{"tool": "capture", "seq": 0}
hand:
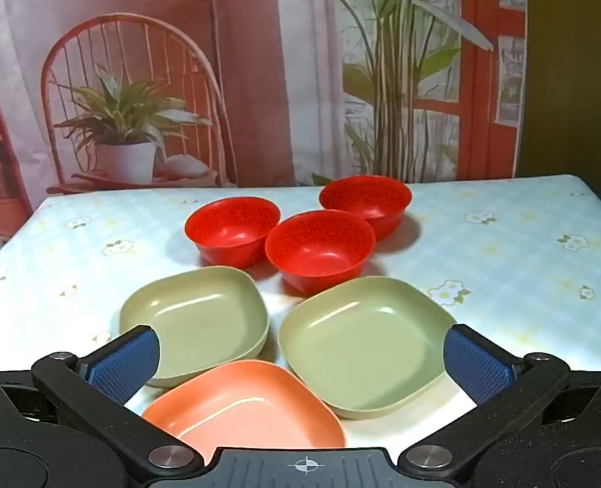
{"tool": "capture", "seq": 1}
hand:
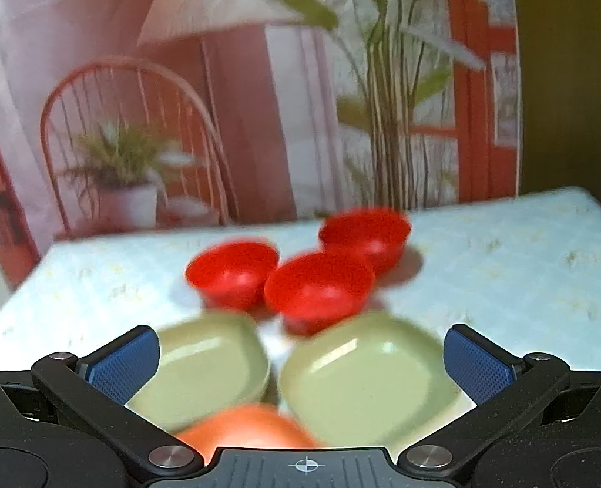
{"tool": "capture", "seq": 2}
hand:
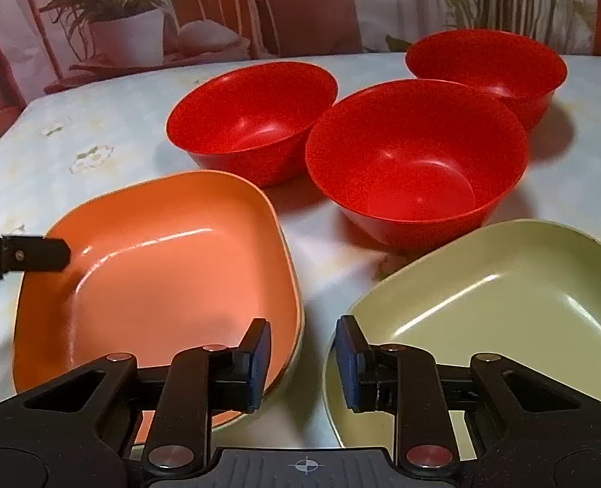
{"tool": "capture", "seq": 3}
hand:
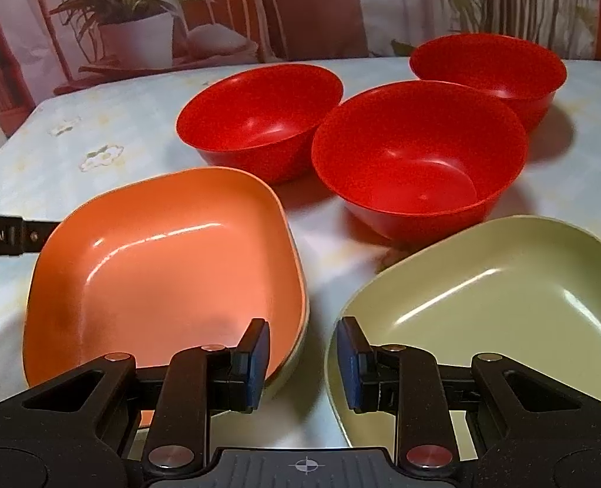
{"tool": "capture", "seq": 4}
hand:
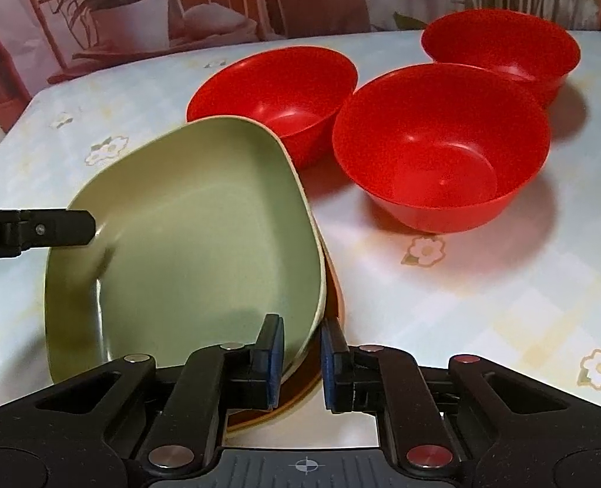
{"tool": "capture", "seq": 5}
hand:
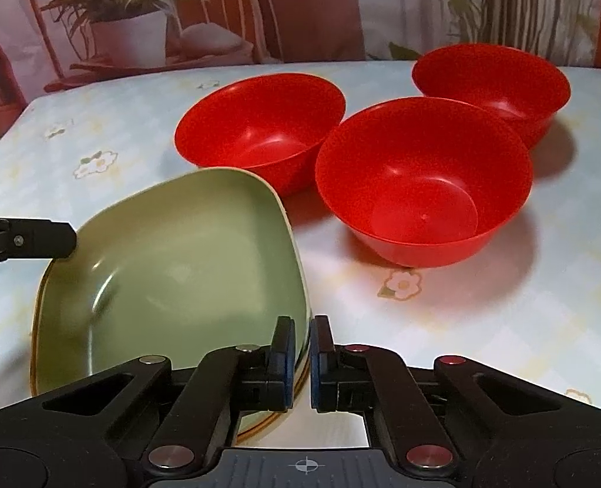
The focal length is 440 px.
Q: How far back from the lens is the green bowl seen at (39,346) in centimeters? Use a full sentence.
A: The green bowl seen at (39,346) sits 17.7 cm from the camera.
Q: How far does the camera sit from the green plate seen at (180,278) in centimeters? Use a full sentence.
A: In camera coordinates, the green plate seen at (180,278) has a depth of 20.9 cm.
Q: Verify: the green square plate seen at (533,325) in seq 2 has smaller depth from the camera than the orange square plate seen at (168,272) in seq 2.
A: Yep.
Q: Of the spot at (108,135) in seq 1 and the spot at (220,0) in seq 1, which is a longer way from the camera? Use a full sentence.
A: Of the pair the spot at (108,135) in seq 1 and the spot at (220,0) in seq 1, the one farther out is the spot at (108,135) in seq 1.
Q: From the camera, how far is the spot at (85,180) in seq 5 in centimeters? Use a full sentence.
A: Looking through the camera, the spot at (85,180) in seq 5 is about 37.0 cm away.
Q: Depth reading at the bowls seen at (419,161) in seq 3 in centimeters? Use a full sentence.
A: The distance between the camera and the bowls seen at (419,161) in seq 3 comes out to 27.5 cm.
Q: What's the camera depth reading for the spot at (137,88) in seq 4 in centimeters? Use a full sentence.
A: From where the picture was taken, the spot at (137,88) in seq 4 is about 45.6 cm away.
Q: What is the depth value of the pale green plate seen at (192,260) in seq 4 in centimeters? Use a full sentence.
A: The camera depth at the pale green plate seen at (192,260) in seq 4 is 19.8 cm.
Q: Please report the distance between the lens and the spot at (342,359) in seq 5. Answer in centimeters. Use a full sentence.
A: Looking through the camera, the spot at (342,359) in seq 5 is about 10.2 cm away.
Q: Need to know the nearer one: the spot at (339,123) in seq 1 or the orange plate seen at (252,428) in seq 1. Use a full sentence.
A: Weighing the spot at (339,123) in seq 1 against the orange plate seen at (252,428) in seq 1 for camera distance, the nearer is the orange plate seen at (252,428) in seq 1.
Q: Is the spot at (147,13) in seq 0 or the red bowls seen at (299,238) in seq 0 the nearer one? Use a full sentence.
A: Of the spot at (147,13) in seq 0 and the red bowls seen at (299,238) in seq 0, the shallower in depth is the red bowls seen at (299,238) in seq 0.
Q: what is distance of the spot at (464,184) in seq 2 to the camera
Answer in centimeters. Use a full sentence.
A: The distance between the lens and the spot at (464,184) in seq 2 is 25.1 cm.
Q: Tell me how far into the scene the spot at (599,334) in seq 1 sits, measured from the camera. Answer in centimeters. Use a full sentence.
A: The range from the camera to the spot at (599,334) in seq 1 is 37.0 cm.
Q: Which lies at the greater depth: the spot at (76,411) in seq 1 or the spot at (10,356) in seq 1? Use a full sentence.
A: Between the spot at (76,411) in seq 1 and the spot at (10,356) in seq 1, the one lying at greater depth is the spot at (10,356) in seq 1.
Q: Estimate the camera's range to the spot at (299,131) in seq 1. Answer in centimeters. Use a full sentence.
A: Looking through the camera, the spot at (299,131) in seq 1 is about 71.6 cm away.
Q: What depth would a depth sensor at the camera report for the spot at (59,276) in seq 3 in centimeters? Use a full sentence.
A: The photo places the spot at (59,276) in seq 3 at a depth of 23.4 cm.
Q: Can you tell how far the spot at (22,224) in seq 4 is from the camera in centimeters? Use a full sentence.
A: The camera depth at the spot at (22,224) in seq 4 is 16.6 cm.
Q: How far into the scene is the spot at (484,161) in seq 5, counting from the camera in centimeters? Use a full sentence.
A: The spot at (484,161) in seq 5 sits 24.4 cm from the camera.
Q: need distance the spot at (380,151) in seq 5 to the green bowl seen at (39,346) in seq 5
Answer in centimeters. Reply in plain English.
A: Straight-line distance, the spot at (380,151) in seq 5 to the green bowl seen at (39,346) in seq 5: 22.6 cm.
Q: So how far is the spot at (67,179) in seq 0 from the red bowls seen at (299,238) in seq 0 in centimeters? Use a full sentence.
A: The 3D distance between the spot at (67,179) in seq 0 and the red bowls seen at (299,238) in seq 0 comes to 64.5 cm.
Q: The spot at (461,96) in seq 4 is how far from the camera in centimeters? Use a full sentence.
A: Looking through the camera, the spot at (461,96) in seq 4 is about 25.0 cm away.
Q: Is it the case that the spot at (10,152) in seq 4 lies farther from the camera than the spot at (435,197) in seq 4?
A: Yep.
